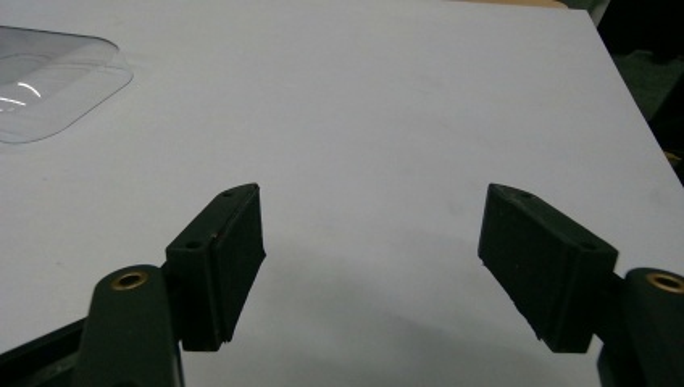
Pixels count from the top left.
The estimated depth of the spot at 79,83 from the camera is 24.4 centimetres.
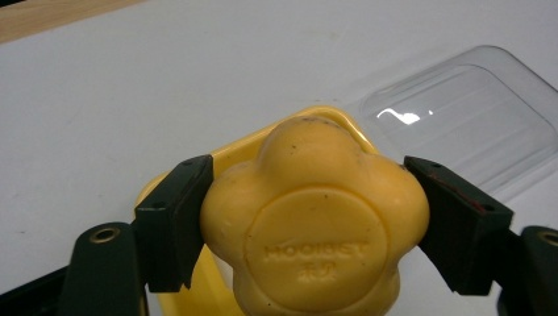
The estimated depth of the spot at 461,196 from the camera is 7.1 centimetres.
